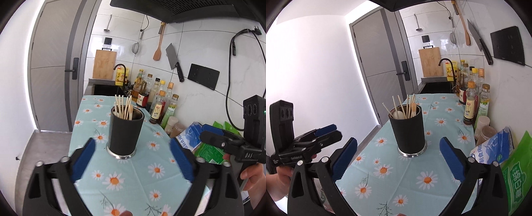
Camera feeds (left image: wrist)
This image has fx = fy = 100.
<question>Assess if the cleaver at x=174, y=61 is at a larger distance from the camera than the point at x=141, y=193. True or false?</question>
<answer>True</answer>
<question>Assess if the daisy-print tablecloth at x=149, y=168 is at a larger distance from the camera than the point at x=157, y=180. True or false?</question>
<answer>True</answer>
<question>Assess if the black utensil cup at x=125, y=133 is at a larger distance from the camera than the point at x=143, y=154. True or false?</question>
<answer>False</answer>
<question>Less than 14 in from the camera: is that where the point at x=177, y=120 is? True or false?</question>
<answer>False</answer>
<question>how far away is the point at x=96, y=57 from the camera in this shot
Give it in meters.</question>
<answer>I'd estimate 1.04 m.</answer>
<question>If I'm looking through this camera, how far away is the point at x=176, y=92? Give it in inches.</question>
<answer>Estimated at 22 in.</answer>
